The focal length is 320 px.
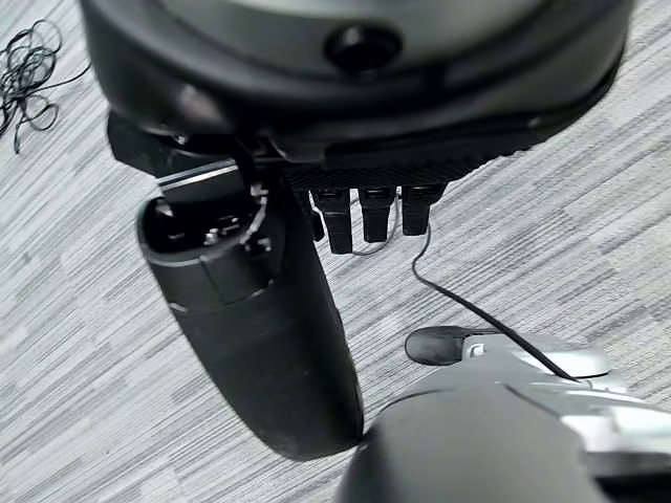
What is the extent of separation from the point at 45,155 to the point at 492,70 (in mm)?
1332

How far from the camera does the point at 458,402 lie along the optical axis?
0.320 ft

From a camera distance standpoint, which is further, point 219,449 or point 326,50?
point 219,449

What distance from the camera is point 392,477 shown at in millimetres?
73

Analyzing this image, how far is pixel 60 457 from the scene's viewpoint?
850 mm

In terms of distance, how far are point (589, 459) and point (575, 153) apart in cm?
66.1

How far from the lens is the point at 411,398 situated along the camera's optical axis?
0.108 metres

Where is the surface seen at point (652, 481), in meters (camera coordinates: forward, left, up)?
(0.067, -0.071, -0.048)

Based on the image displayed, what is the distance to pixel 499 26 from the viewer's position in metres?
0.041

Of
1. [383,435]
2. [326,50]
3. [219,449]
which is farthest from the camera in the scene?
[219,449]

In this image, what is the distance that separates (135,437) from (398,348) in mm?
677

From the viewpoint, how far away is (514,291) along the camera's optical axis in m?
0.565

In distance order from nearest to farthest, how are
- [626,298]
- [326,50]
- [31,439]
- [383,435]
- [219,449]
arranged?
[326,50] < [383,435] < [626,298] < [219,449] < [31,439]

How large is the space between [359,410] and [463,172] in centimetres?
6.9

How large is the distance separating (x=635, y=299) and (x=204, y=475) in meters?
0.909

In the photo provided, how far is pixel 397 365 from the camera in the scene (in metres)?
0.597

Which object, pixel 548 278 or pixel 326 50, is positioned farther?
pixel 548 278

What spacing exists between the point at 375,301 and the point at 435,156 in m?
0.571

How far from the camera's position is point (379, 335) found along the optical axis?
0.613 m

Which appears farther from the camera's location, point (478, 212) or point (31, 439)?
point (31, 439)

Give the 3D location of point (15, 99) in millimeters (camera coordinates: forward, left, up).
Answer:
(1031, 1060, 551)

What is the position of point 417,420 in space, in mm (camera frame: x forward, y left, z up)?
(92, -25, -46)

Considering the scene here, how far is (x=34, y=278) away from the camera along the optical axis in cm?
94.3
